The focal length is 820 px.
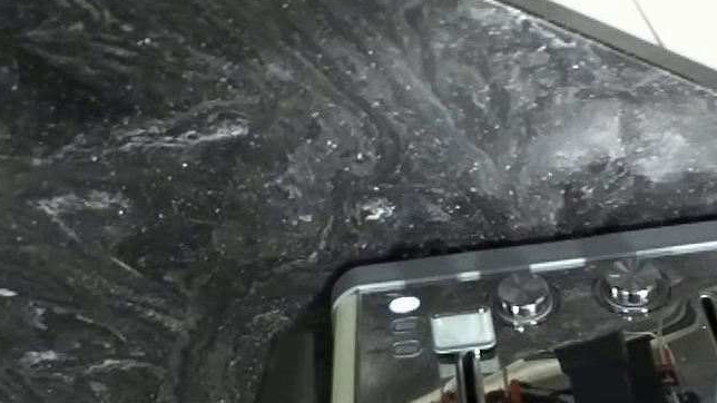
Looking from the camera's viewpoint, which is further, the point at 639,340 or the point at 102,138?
the point at 102,138

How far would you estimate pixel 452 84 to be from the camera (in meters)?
0.43

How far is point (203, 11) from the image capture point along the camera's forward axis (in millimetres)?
407

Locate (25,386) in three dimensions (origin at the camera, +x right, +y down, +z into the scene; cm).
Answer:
(-22.7, 12.7, 55.3)

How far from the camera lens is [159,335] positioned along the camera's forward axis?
0.53 metres

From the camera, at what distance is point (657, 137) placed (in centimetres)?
44.1

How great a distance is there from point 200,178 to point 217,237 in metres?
0.04

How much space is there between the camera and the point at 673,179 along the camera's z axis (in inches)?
17.90

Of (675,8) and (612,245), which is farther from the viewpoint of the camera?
(612,245)

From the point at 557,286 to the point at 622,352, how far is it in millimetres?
55

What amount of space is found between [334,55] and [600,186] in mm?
167

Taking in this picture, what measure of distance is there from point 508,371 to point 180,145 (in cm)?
21.2

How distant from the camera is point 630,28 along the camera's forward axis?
407 millimetres

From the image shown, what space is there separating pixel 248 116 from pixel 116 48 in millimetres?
73

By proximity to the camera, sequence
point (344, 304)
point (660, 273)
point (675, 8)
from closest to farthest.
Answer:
point (675, 8), point (660, 273), point (344, 304)

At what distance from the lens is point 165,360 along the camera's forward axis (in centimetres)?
53.8

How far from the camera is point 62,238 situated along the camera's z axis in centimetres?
48.3

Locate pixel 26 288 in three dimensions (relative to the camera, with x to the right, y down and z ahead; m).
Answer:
(-0.205, 0.054, 0.505)

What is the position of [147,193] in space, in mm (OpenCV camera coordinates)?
(-119, -4, 466)

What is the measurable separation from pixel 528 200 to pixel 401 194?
73 mm

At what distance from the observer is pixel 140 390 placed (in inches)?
21.81

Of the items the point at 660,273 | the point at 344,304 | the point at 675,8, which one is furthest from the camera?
the point at 344,304
